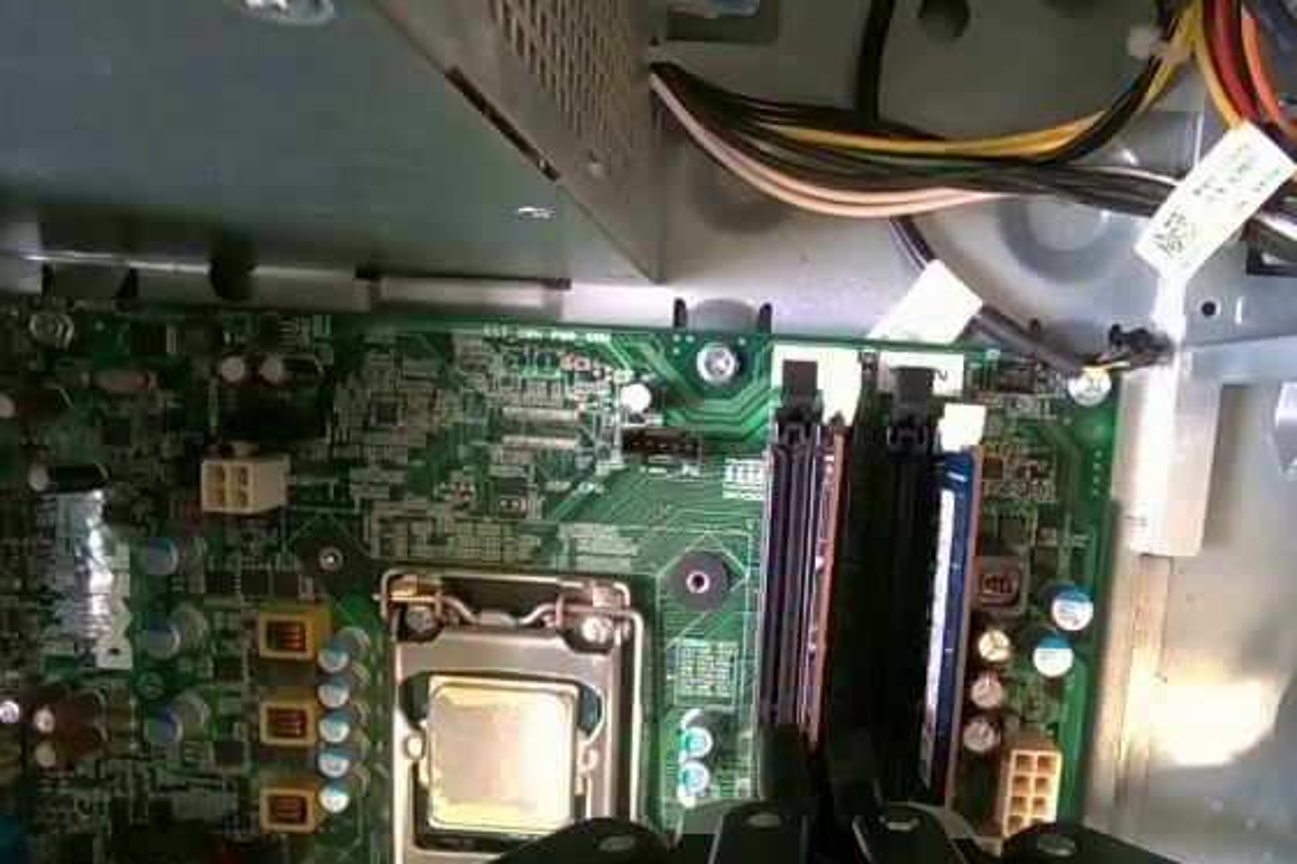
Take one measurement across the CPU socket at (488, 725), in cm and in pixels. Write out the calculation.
Physical size ~ 5.0 cm
Edge pixels: (392, 725), (640, 725)
Apparent size = 640 - 392 = 248 px
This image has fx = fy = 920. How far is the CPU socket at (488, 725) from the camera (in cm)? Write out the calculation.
Depth = focal length * physical size / apparent size = 920 * 5.0 / 248 = 18.5 cm
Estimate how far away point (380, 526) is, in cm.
18.3
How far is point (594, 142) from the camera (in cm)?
11.4
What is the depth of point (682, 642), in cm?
18.4
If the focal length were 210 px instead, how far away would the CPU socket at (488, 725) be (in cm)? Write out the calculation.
Depth = focal length * physical size / apparent size = 210 * 5.0 / 248 = 4.2 cm
